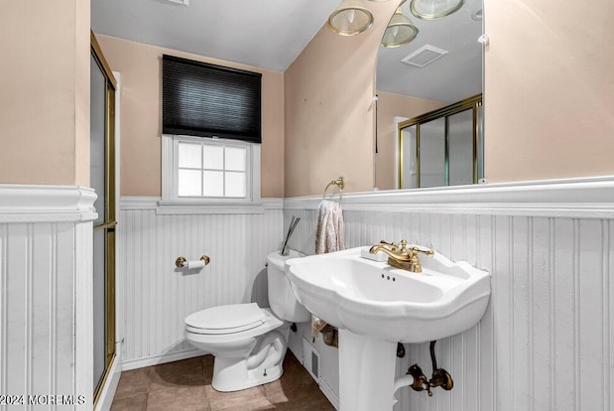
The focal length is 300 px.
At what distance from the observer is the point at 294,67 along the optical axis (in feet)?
7.60

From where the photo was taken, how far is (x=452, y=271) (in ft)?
3.06

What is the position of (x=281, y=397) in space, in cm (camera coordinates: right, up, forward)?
(-15, -110, 171)

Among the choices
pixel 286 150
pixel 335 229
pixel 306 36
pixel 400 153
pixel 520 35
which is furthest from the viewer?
pixel 286 150

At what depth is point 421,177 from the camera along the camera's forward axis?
45.7 inches

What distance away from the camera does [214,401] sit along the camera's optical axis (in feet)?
5.49

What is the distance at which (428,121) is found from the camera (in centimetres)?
114

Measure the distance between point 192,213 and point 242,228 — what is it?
0.38 m

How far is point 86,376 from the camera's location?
1007 mm

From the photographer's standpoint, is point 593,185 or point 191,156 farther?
point 191,156

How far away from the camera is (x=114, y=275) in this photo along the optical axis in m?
1.88

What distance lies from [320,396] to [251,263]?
105 centimetres

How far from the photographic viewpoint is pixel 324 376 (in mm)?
1731

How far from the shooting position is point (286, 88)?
248cm

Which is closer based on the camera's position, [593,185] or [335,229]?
[593,185]

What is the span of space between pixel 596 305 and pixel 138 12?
237cm

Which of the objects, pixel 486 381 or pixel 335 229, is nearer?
pixel 486 381

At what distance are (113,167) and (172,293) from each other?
931 mm

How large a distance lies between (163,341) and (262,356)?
2.50 ft

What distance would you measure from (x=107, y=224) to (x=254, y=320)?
0.98 metres

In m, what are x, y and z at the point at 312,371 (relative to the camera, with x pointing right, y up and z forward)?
(0.04, -1.05, 1.88)

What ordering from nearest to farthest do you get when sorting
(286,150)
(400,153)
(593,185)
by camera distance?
(593,185) → (400,153) → (286,150)

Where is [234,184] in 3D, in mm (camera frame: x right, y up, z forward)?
(-591, 174, 2435)
